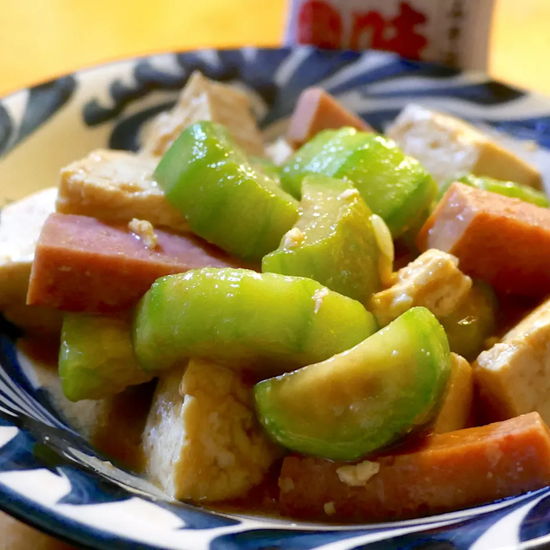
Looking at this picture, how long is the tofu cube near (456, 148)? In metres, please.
Somewhere around 0.046 metres.
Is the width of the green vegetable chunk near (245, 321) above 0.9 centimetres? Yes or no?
yes
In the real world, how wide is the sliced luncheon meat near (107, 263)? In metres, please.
Roughly 0.020 metres.
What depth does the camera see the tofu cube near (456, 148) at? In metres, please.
Its depth is about 0.265 metres.
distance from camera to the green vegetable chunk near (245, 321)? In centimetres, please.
18.6 centimetres from the camera.
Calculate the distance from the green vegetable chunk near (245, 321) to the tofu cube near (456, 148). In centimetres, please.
Approximately 10.8 centimetres.
